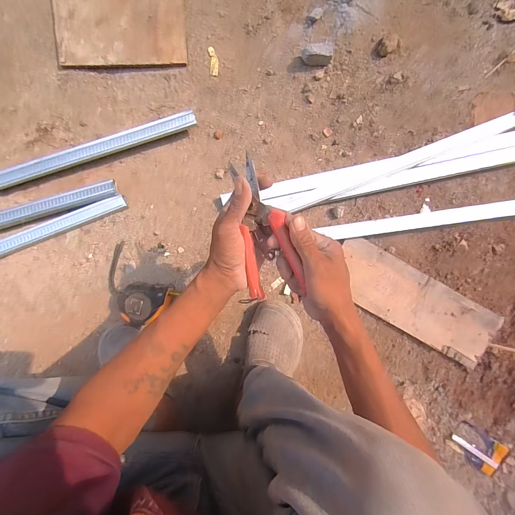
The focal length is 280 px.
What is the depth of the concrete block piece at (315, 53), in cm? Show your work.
Opposite edges: (300, 54), (333, 54)
Physical span ≈ 6.3 cm
Span in pixels = 333 - 300 = 33 px
Distance from the camera = focal length * physical span / span in pixels = 280 * 6.3 / 33 = 53.5 cm
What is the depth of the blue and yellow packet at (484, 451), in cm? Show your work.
Opposite edges: (453, 431), (501, 465)
Physical span ≈ 11.7 cm
Span in pixels = sqrt((501 - 453)^2 + (465 - 431)^2) = 59 px
Distance from the camera = focal length * physical span / span in pixels = 280 * 11.7 / 59 = 55.5 cm
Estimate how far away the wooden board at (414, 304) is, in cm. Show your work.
Opposite edges: (343, 247), (496, 334)
Physical span ≈ 34.8 cm
Span in pixels = sqrt((496 - 343)^2 + (334 - 247)^2) = 176 px
Distance from the camera = focal length * physical span / span in pixels = 280 * 34.8 / 176 = 55.4 cm
